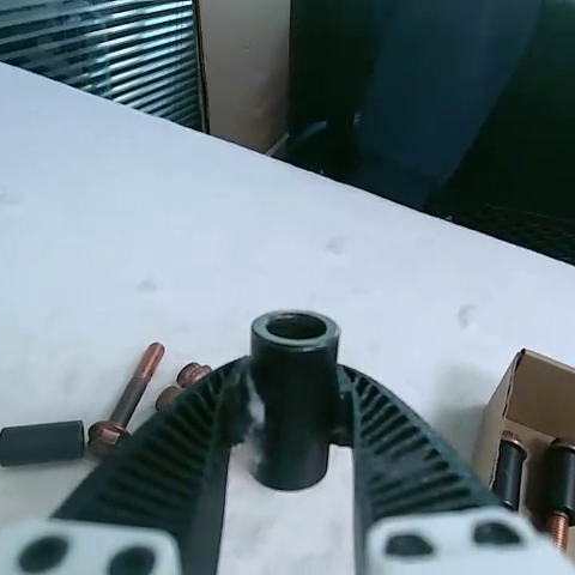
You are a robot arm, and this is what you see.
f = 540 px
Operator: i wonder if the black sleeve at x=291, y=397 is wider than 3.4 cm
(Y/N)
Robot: N.
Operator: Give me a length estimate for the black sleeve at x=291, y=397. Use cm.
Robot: Roughly 4.3 cm.
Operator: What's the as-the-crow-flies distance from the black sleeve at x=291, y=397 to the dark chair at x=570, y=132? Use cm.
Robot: Roughly 65.0 cm.
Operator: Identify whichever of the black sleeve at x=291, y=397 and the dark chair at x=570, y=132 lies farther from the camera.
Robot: The dark chair.
